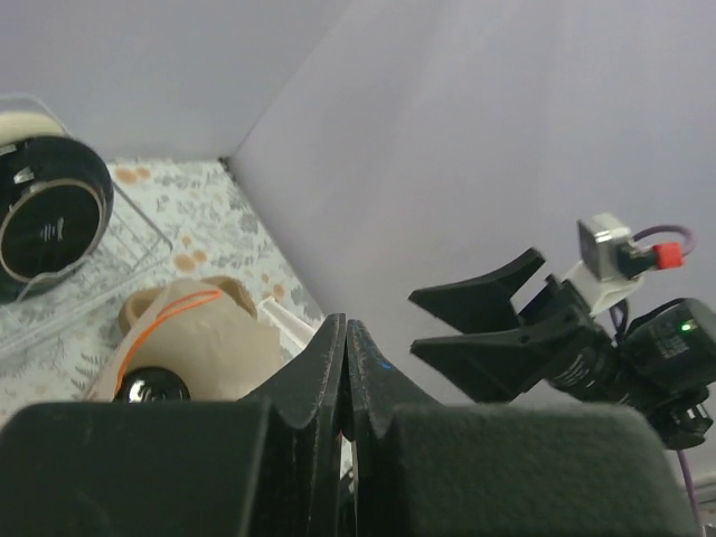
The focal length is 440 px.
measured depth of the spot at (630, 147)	0.665 m.
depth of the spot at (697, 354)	0.302 m.
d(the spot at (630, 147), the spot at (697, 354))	0.479 m.
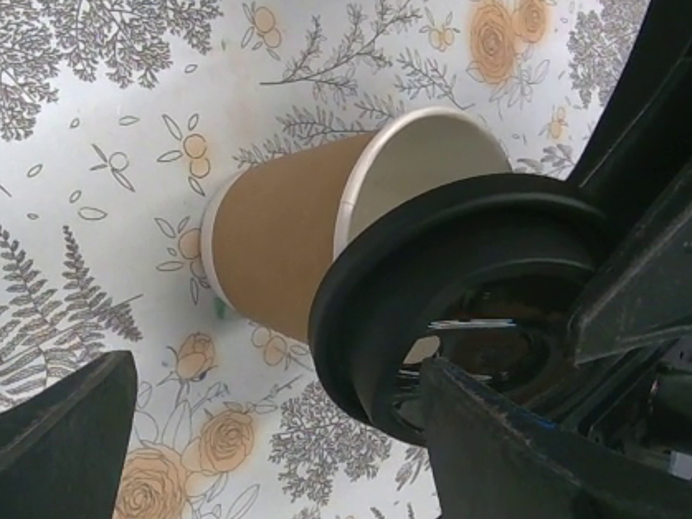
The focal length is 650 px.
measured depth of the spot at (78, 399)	0.107 m.
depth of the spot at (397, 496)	0.334 m.
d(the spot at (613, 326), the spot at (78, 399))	0.119 m.
